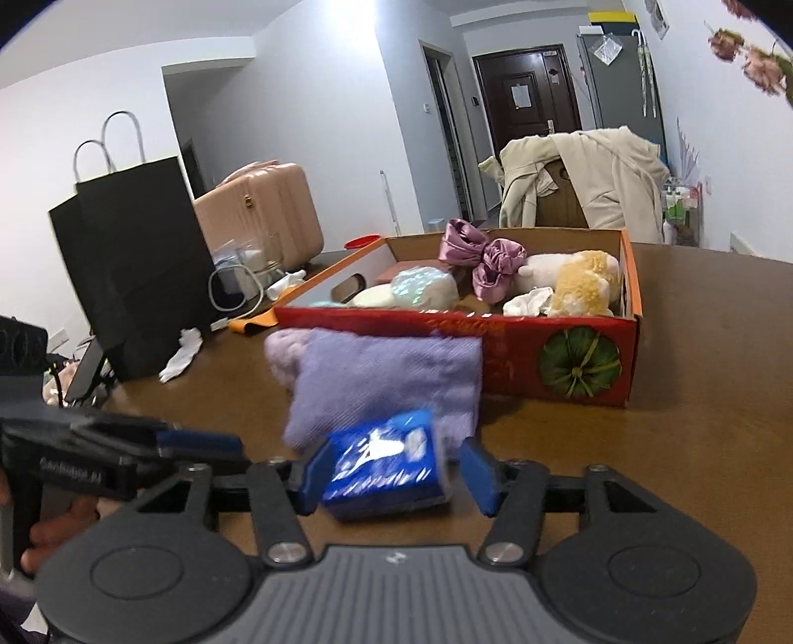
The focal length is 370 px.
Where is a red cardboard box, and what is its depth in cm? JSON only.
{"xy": [585, 347], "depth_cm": 21.4}
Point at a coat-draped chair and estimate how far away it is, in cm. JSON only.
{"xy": [585, 183], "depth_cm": 88.6}
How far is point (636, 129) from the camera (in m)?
1.918
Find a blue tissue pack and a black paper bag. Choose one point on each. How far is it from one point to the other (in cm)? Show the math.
Blue tissue pack: pixel (381, 460), depth ≈ 20.4 cm
Black paper bag: pixel (133, 267), depth ≈ 44.5 cm
Offset in the image plane ≈ 44.2 cm
Depth offset = 44.5 - 20.4 = 24.1 cm
Distance = √(offset in the image plane² + depth offset²) = √(44.2² + 24.1²) = 50.3 cm
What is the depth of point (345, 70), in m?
2.306
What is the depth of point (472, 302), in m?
0.418
